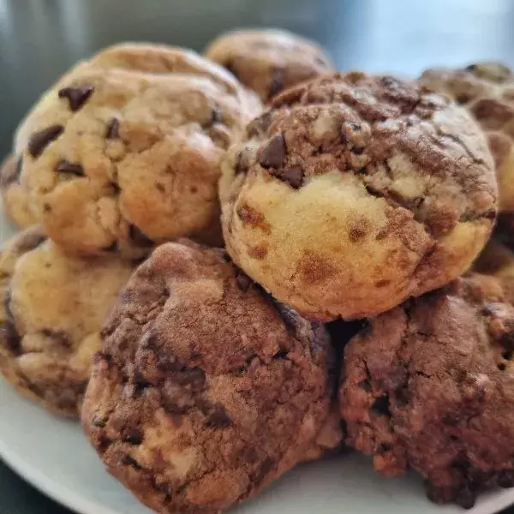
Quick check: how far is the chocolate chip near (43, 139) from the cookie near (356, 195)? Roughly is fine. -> Roughly 9 centimetres.
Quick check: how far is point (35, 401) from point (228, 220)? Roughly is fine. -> Roughly 7 centimetres.
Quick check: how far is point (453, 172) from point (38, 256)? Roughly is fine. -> Roughly 11 centimetres.
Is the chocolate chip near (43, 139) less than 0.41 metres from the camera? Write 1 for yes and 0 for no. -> 1
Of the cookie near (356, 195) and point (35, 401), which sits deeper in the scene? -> It's point (35, 401).
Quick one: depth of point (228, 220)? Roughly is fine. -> Approximately 22 centimetres.
